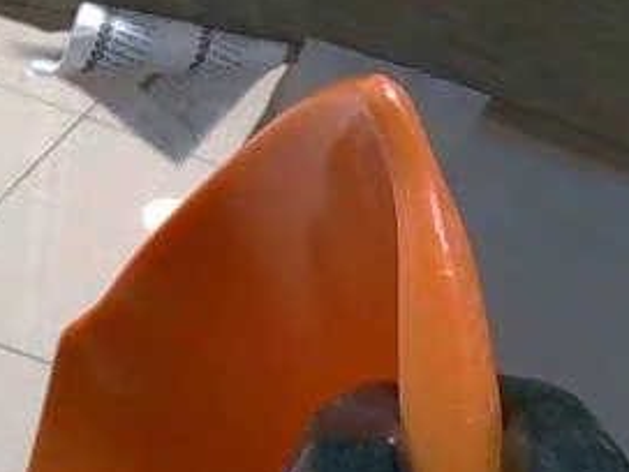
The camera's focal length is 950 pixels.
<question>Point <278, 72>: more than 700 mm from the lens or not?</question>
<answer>no</answer>
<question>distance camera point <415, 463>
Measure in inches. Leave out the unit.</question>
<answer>2.8</answer>
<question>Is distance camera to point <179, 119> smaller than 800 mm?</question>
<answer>yes</answer>
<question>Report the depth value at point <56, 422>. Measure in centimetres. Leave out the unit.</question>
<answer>23.3</answer>
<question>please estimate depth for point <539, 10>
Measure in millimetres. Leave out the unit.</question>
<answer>321</answer>
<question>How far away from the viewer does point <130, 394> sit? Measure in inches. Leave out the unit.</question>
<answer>8.8</answer>
